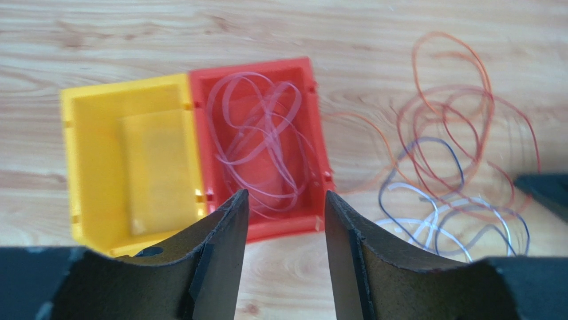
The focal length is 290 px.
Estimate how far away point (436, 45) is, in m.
0.378
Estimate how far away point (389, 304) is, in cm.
5.7
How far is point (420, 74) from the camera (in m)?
0.373
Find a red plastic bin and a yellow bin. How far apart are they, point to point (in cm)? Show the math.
Red plastic bin: at (296, 221), depth ~ 30.3 cm
Yellow bin: at (136, 200), depth ~ 33.7 cm
Difference across the image ~ 18.8 cm
Depth difference = 33.7 - 30.3 = 3.4 cm
Straight-line distance = sqrt(difference across the image**2 + depth difference**2) = sqrt(18.8**2 + 3.4**2) = 19.1 cm
